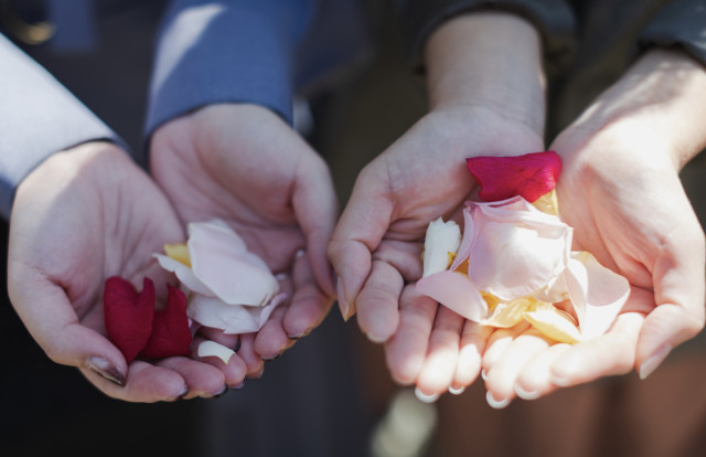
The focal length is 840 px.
From where this photo was taken, how far away is the pale pink rose petal at x=516, y=250? Answer in centimetres. No need to be exact. Number only. 39
Say the depth of the cream colored petal at x=231, y=314. Answer in centimetres. No need to be exact. Number only. 40
From where this photo was taken, how far away is the pile of petals at x=520, y=257? Answer in centimetres. No need to be exact. Number only. 39
dist the cream colored petal at x=231, y=314 to pixel x=134, y=301? Answer in centimetres. No need to be exact. Number only. 5
What's the distance from my viewpoint to pixel x=366, y=198? Answer in centimetres. No need to be exact. Number only. 41
